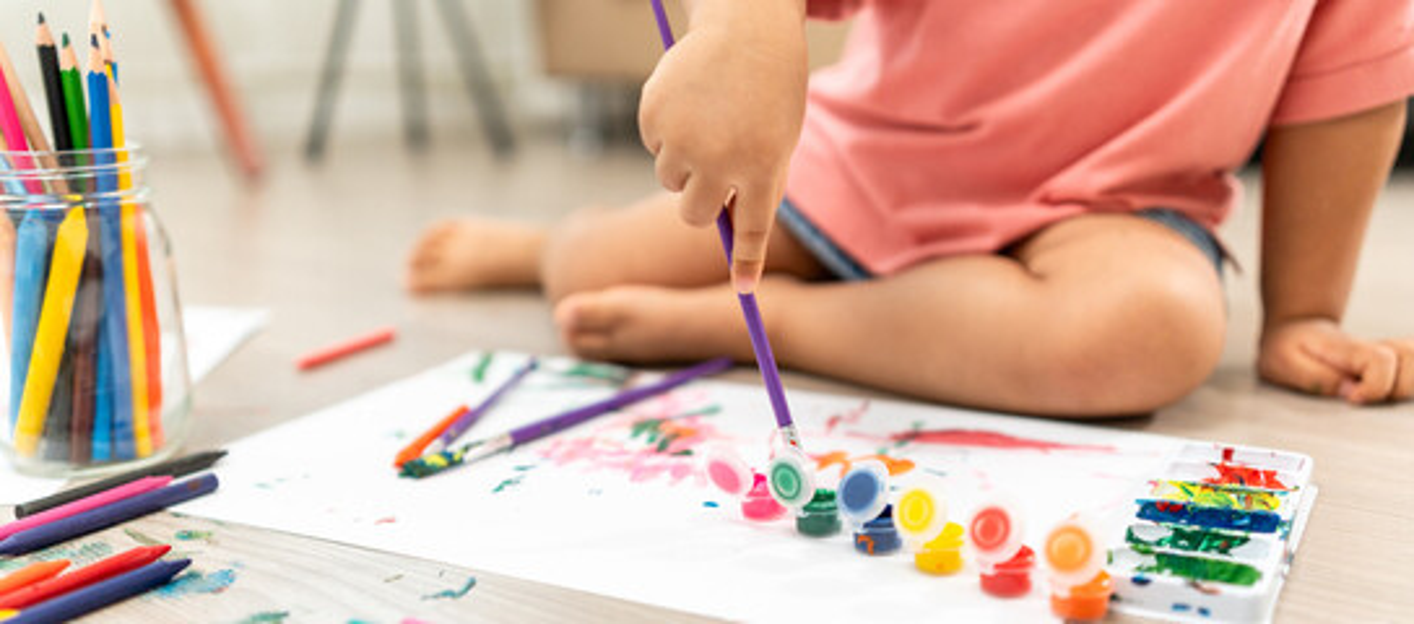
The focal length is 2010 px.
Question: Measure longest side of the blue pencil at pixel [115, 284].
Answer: About 6.6 inches

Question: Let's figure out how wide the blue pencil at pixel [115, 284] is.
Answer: About 0.3 inches

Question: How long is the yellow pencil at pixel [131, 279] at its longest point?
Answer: About 6.8 inches

